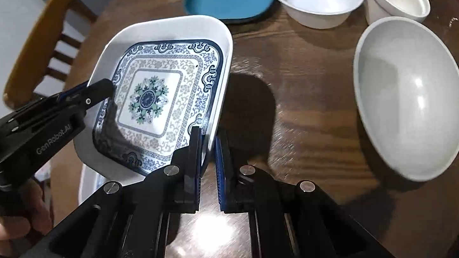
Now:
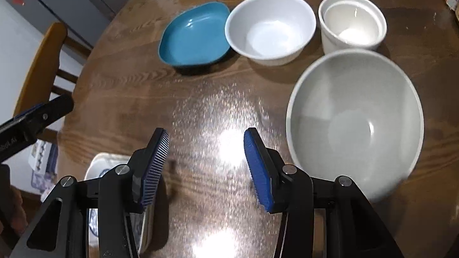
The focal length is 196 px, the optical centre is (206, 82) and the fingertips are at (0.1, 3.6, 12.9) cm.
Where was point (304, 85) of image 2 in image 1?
[367, 39]
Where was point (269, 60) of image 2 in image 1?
[321, 16]
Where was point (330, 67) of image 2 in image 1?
[389, 28]
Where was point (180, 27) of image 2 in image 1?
out of view
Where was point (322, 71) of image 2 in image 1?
[382, 30]
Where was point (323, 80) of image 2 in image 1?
[384, 40]
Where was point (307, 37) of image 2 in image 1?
[355, 3]
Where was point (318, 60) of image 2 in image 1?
[376, 21]
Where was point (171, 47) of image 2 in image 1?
[197, 4]
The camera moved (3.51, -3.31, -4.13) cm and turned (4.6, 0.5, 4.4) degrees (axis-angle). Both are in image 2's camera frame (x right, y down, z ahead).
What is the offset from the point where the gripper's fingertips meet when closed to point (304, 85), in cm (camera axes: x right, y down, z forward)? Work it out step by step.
Same point in image 1: (367, 39)
Lens distortion: too large to triangulate
Depth ~ 16.1 cm
Right of the camera ~ 8.8 cm
Down from the camera ~ 0.3 cm
Offset = (right, down, depth) - fingertips = (8.8, 0.3, 16.1) - (0.1, 3.6, 12.9) = (8.7, -3.3, 3.2) cm
Between the fingers? no
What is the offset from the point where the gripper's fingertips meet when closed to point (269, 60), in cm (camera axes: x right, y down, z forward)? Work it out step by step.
Same point in image 1: (321, 16)
Lens distortion: too large to triangulate
Depth ~ 20.0 cm
Right of the camera ~ 6.7 cm
Down from the camera ~ -2.3 cm
Offset = (right, down, depth) - fingertips = (6.7, -2.3, 20.0) - (0.1, 3.6, 12.9) = (6.6, -5.9, 7.1) cm
Between the fingers? no
